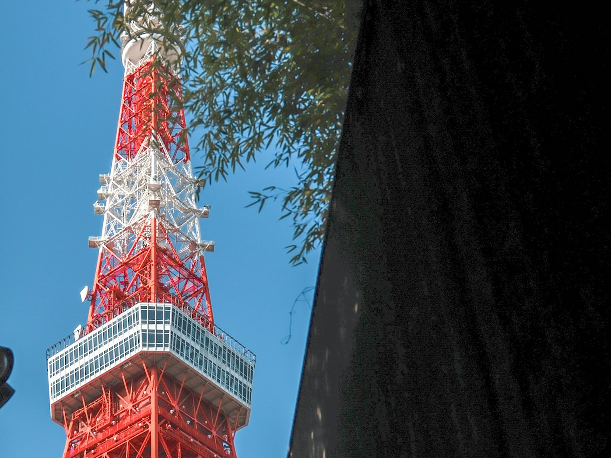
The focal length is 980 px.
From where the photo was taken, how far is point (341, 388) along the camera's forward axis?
3.22 m

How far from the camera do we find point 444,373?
2.12 m

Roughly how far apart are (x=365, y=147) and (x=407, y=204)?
1.48 ft

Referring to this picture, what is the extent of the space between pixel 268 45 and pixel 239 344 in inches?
930

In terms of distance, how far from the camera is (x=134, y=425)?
25474 millimetres

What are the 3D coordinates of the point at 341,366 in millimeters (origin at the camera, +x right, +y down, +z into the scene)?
(116, 450, 3219)

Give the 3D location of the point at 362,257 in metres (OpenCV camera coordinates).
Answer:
(0.16, 0.08, 2.85)

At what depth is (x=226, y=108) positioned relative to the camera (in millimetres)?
6702

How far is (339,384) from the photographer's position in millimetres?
3245

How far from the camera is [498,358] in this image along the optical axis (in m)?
1.80

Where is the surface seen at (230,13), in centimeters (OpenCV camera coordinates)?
(-47, -134, 616)

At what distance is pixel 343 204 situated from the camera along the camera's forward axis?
3092 mm

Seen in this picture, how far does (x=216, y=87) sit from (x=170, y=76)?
2.70 ft

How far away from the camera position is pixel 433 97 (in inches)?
85.1

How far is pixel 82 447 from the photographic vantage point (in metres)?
26.0

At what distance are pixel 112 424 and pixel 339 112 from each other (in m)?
21.1
